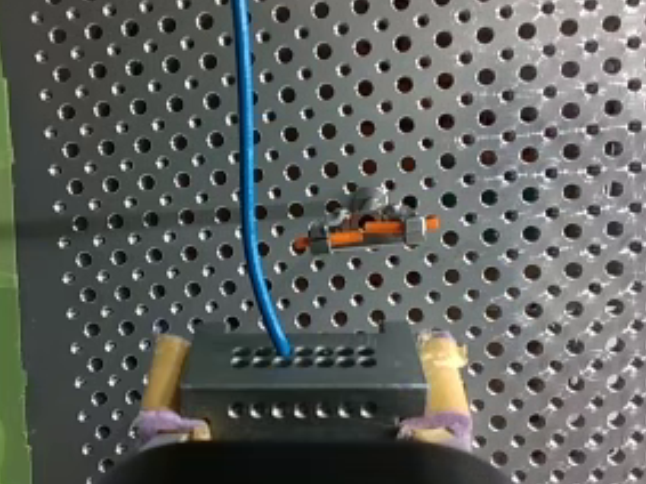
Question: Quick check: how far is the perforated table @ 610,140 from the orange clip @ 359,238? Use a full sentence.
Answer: The straight-line distance between the perforated table @ 610,140 and the orange clip @ 359,238 is 19.2 cm.

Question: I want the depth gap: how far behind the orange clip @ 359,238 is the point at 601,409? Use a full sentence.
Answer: Relative to the camera, the point at 601,409 is deeper than the orange clip @ 359,238 by 14.8 cm.

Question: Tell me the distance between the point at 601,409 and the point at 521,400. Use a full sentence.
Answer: The straight-line distance between the point at 601,409 and the point at 521,400 is 3.9 cm.

